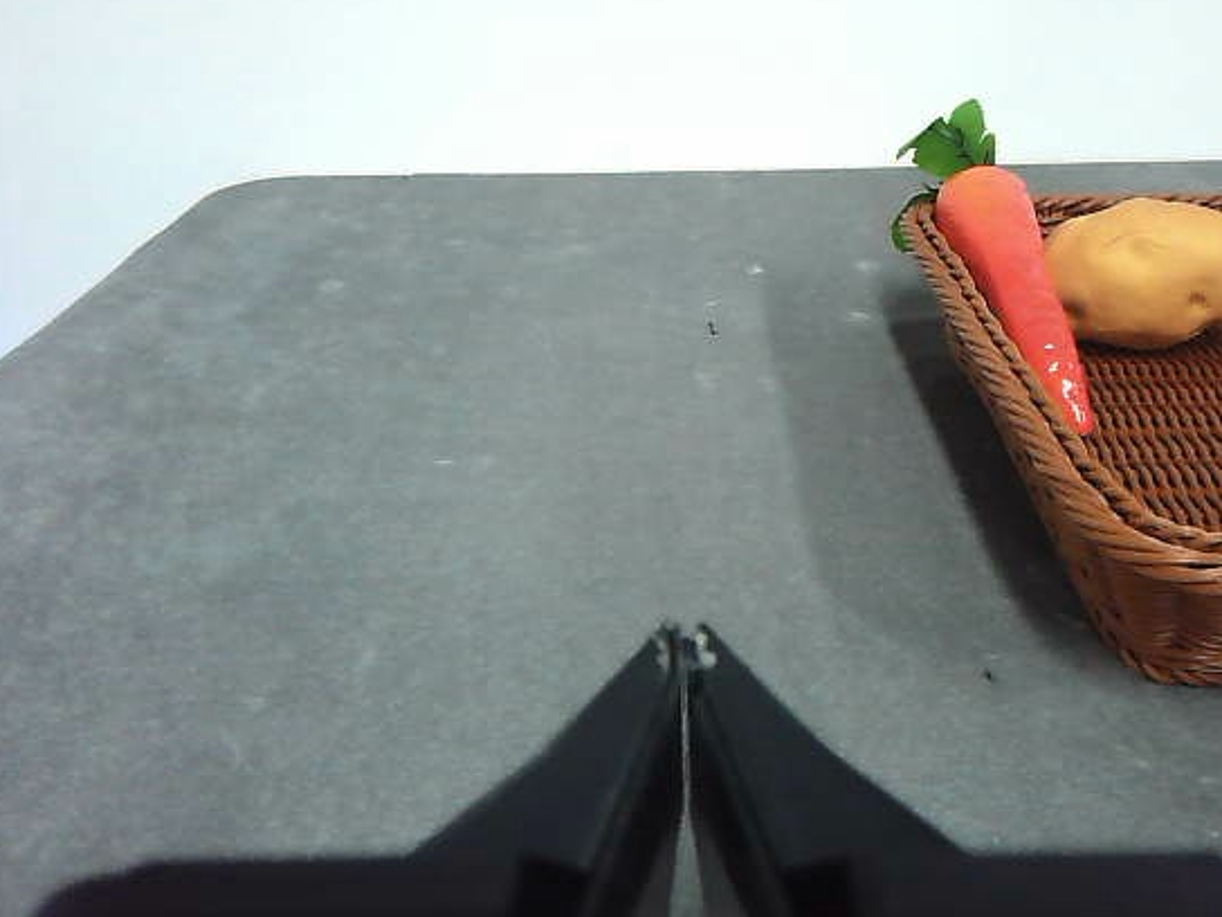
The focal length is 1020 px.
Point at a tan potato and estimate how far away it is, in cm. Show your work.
Pixel: (1148, 270)
Endpoints: (1128, 199), (1179, 342)
Size in the image = √((1179 - 1128)² + (342 - 199)²) = 152 px
True size ≈ 6.5 cm
Distance from the camera = focal length × true size / size in the image = 1020 × 6.5 / 152 = 43.6 cm
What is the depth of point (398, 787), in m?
0.261
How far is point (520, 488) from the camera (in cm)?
37.7
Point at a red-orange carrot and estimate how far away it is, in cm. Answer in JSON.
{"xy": [985, 214], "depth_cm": 43.0}
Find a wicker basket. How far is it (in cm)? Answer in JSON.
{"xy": [1209, 439], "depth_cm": 38.6}
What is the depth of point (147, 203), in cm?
73.3
